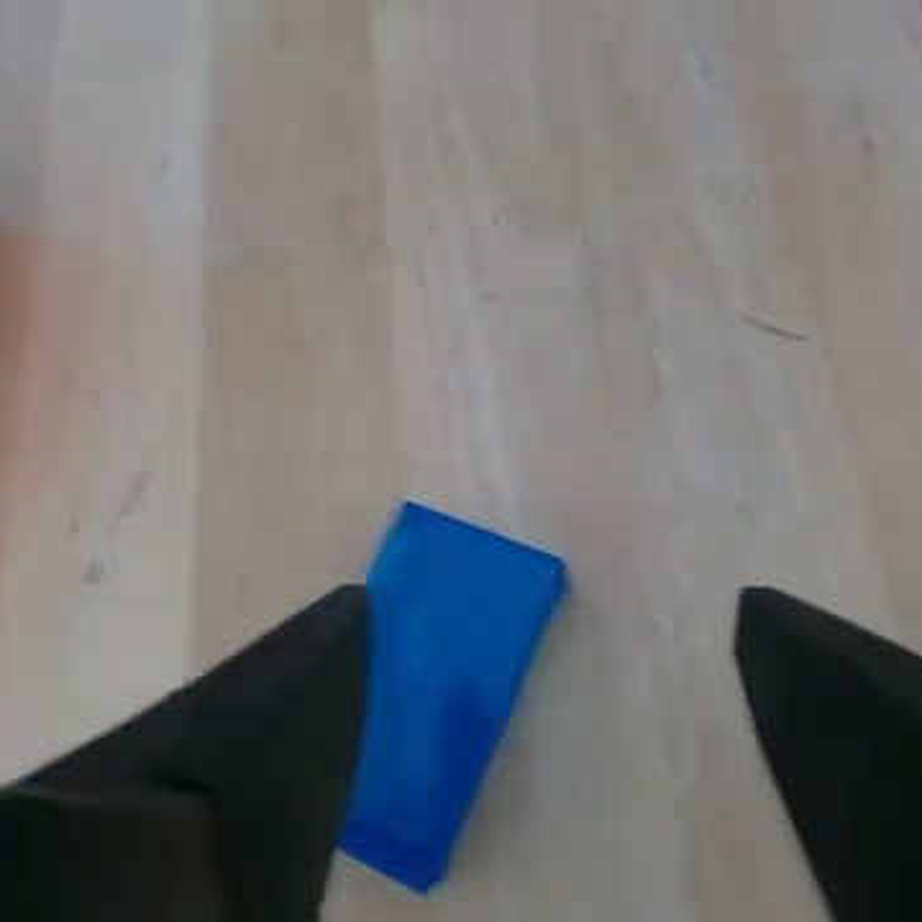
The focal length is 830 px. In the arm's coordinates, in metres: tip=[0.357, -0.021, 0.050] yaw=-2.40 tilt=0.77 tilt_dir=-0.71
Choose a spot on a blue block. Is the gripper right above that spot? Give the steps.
Blue block: at (449, 679)
Going straight down, the gripper lands at: (563, 682)
Error right in the picture ≈ -0.019 m
Error up in the picture ≈ -0.002 m
Picture right, in the arm's axes = (cos(yaw), sin(yaw)) = (cos(-2.40), sin(-2.40)) = (-0.737, -0.675)
Picture up, in the arm's axes = (-sin(yaw), cos(yaw)) = (0.675, -0.737)
Move = error right * picture right + error up * picture up = -0.019 * (-0.737, -0.675) + (-0.002) * (0.675, -0.737) = (0.013, 0.014) m
Goal = tip + move = (0.357, -0.021) + (0.013, 0.014) = (0.370, -0.007) m
Distance to move = sqrt(0.013^2 + 0.014^2) = 0.019 m
Lined up (within 0.02 m)? 0.019 < 0.02, so yes
